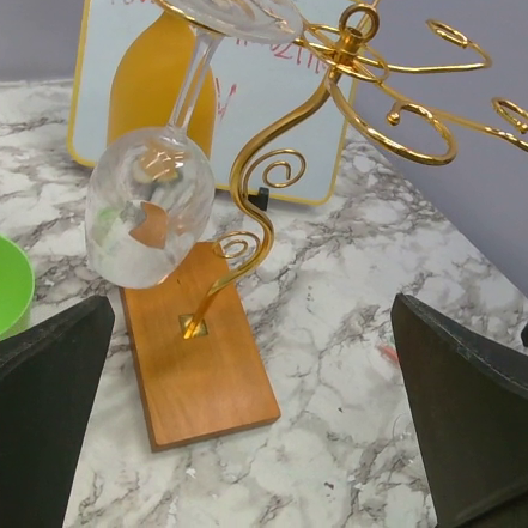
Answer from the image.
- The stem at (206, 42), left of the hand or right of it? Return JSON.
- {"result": "left"}
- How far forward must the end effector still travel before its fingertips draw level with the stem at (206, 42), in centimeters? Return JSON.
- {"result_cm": 11.6}
